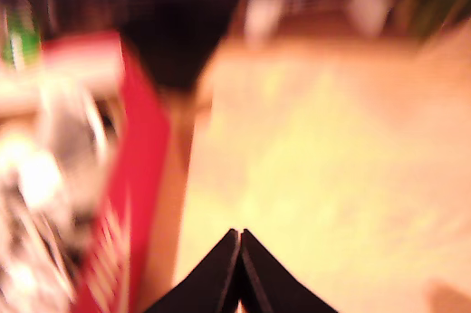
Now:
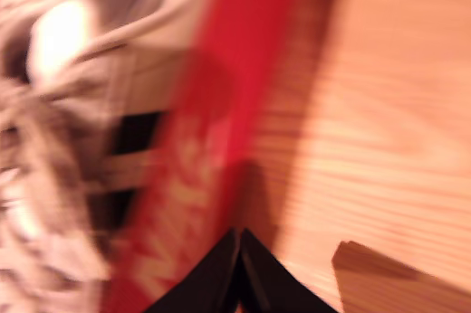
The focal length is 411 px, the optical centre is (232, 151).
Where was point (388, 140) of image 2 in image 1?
[217, 204]
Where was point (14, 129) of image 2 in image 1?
[16, 223]
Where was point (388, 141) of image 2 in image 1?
[217, 204]
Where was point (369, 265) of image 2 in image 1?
hidden
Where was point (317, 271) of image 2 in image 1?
hidden
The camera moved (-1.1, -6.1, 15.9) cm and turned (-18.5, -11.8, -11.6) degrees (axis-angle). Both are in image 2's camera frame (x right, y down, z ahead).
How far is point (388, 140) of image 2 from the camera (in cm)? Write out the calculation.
In image 1: (217, 204)
Lens distortion: small
With the camera's turn undone = (217, 204) rotated by (18.5, 11.8, 11.6) degrees = (306, 75)
Parallax in x = 306 - 388 = -82 px
Pixels from centre = 306 - 232 = 74 px
Depth = (focal length * move right - pixels from centre * move ahead) / parallax = (411 * (-1.1) - 74 * 15.9) / (-82) = (-452.1 - 1176.6) / (-82) = -1628.7 / (-82) = 19.9 cm
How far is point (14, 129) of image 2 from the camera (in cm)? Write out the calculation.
In image 1: (16, 223)
Lens distortion: small
With the camera's turn undone = (16, 223) rotated by (18.5, 11.8, 11.6) degrees = (117, 55)
Parallax in x = 117 - 14 = 103 px
Pixels from centre = 117 - 232 = -115 px
Depth = (focal length * move right - pixels from centre * move ahead) / parallax = (411 * (-1.1) - (-115) * 15.9) / 103 = (-452.1 - (-1828.5)) / 103 = 1376.4 / 103 = 13.4 cm
